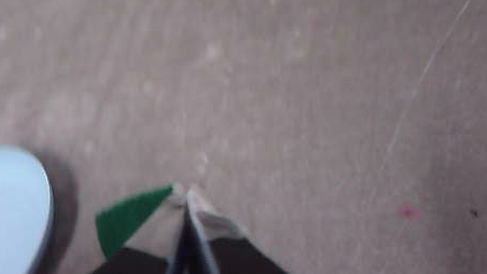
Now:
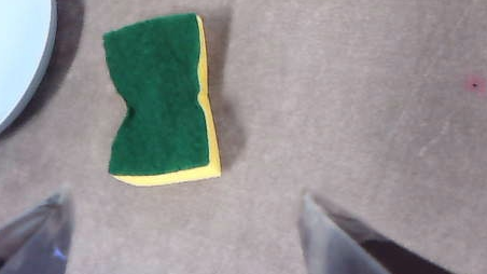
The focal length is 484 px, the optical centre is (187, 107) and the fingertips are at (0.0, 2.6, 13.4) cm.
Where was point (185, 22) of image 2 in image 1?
[165, 191]
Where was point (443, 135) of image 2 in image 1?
[394, 257]
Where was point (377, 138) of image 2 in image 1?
[342, 270]
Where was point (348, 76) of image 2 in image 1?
[306, 222]
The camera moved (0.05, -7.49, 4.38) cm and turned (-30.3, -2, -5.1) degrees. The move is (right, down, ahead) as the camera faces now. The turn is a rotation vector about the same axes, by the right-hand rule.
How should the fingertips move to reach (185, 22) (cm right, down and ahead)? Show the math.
Same point in image 1: (165, 191)
Lens distortion: small
Corrected for the turn = (165, 191) rotated by (30.3, 2, 5.1) degrees = (186, -75)
Shift in y = -75 - 22 = -97 px
Pixels from centre = -75 - 107 = -182 px
Depth = (focal length × move down - pixels from centre × move ahead) / shift = (484 × (-7.49) - (-182) × 4.38) / (-97) = (-3625.16 - (-797.16)) / (-97) = -2828 / (-97) = 29.2 cm
Right of the camera = (x - centre x) × depth / focal length = (185 - 187) × 29.2 / 484 = -0.1 cm
Down from the camera = (y - centre y) × depth / focal length = (22 - 107) × 29.2 / 484 = -5.1 cm
From the fingertips = (right, down, depth) - fingertips = (-0.1, -5.1, 29.2) - (0.0, 2.6, 13.4) = (-0.1, -7.7, 15.8) cm
Would the fingertips close on that exact spot? no
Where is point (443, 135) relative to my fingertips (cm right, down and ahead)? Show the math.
Same point in image 1: (394, 257)
Lens distortion: small
Corrected for the turn = (394, 257) rotated by (30.3, 2, 5.1) degrees = (406, 14)
Shift in y = 14 - 135 = -121 px
Pixels from centre = 14 - 107 = -93 px
Depth = (focal length × move down - pixels from centre × move ahead) / shift = (484 × (-7.49) - (-93) × 4.38) / (-121) = (-3625.16 - (-407.34)) / (-121) = -3217.82 / (-121) = 26.6 cm
Right of the camera ≈ 13.9 cm
Down from the camera ≈ 1.5 cm
From the fingertips = (right, down, depth) - fingertips = (13.9, 1.5, 26.6) - (0.0, 2.6, 13.4) = (13.9, -1.1, 13.2) cm
Would the fingertips close on that exact spot? no
